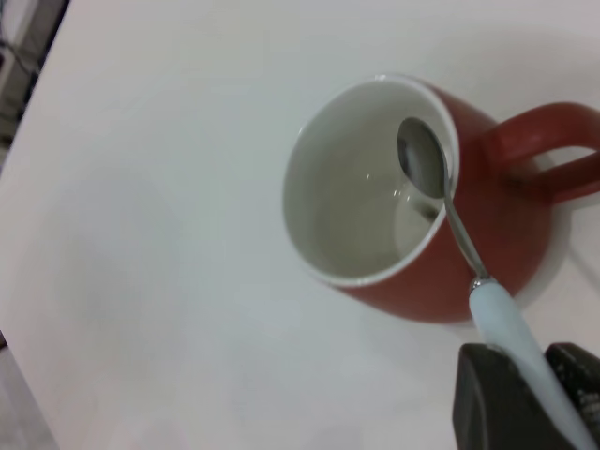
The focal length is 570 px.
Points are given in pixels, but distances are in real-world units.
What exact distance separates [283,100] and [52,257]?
0.316 meters

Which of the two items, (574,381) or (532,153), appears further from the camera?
(532,153)

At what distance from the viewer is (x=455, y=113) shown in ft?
0.611

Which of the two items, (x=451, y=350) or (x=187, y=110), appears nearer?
(x=451, y=350)

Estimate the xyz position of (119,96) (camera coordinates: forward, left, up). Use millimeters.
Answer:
(533, 163, 125)

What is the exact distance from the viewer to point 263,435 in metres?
0.323

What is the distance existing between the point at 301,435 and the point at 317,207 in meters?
0.137

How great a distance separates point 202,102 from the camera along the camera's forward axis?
0.437 meters

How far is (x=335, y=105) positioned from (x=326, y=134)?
0.012 metres

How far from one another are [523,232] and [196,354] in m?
0.240

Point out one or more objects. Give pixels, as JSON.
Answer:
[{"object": "spoon", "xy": [424, 159]}]

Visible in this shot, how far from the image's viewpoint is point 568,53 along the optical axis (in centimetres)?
24.9

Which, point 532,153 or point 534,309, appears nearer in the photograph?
point 532,153

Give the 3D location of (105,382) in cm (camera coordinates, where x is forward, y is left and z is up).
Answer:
(44.7, 14.7, -11.9)

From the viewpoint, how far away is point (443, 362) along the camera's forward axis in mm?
259

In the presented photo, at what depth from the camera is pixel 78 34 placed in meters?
0.629

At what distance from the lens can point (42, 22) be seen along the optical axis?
1003 millimetres

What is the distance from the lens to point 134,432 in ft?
1.333
